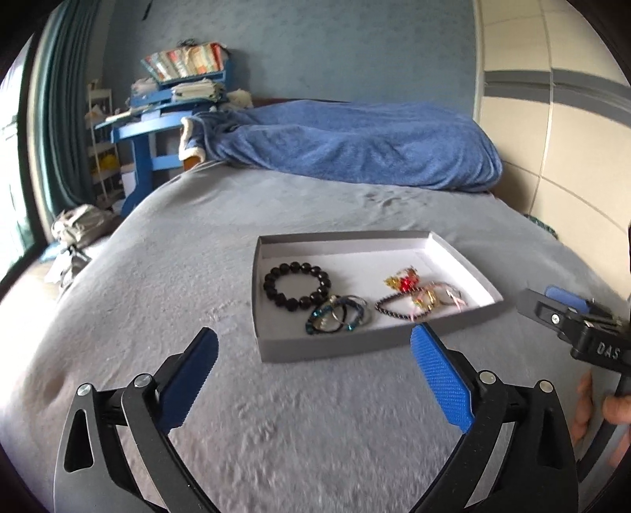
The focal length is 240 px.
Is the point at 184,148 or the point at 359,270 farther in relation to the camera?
the point at 184,148

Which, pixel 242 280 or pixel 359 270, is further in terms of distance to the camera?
pixel 359 270

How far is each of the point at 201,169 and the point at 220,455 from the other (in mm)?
814

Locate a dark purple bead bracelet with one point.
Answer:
(394, 306)

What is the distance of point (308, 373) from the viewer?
19.9cm

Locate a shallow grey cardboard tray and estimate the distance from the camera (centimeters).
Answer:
(350, 347), 21.0 centimeters

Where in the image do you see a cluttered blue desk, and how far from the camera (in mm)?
[157,118], 1001 mm

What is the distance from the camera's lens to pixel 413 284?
0.984 feet

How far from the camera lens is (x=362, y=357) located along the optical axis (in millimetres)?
216

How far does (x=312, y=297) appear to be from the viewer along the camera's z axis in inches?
10.75

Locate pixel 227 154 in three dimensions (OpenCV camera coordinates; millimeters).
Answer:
(-342, -413, 835)

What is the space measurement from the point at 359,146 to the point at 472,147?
501 millimetres

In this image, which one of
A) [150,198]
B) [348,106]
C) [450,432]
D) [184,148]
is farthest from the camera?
[348,106]

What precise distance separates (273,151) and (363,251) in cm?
67.9

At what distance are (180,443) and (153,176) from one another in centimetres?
200.6

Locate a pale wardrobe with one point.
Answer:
(552, 137)

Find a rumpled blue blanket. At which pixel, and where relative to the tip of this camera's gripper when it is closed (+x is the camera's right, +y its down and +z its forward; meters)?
(354, 145), offset (0.150, -0.479, 0.729)

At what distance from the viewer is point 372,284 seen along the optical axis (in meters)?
0.315

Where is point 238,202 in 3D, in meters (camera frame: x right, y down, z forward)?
(-0.188, -0.141, 0.559)

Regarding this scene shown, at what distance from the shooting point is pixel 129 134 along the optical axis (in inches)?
40.29

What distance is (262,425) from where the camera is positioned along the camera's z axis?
0.504 feet

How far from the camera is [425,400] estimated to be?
0.173 meters

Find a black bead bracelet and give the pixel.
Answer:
(294, 285)
